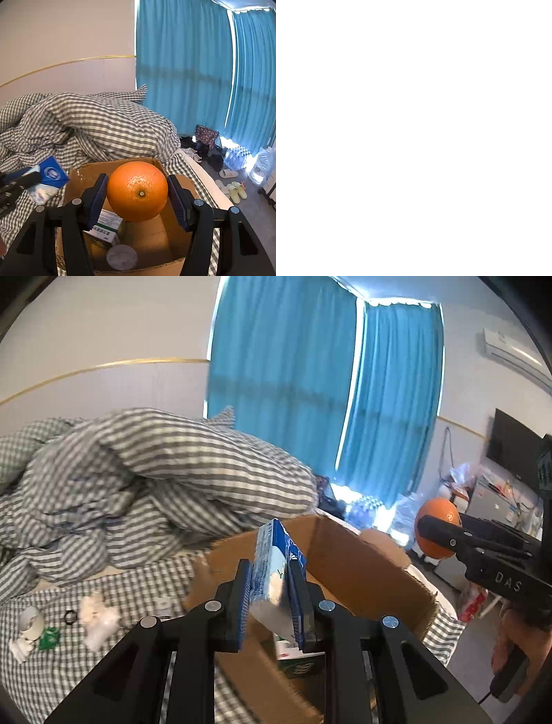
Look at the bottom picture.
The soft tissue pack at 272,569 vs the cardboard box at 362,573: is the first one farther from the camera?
no
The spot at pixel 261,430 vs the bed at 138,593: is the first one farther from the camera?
yes
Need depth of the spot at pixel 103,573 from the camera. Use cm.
Approximately 38.2 cm.
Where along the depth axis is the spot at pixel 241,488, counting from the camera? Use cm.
Looks like 34.0 cm.
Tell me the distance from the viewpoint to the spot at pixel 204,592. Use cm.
Looks like 25.8 cm.
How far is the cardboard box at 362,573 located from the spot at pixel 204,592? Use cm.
Somewhere around 26.8 cm.
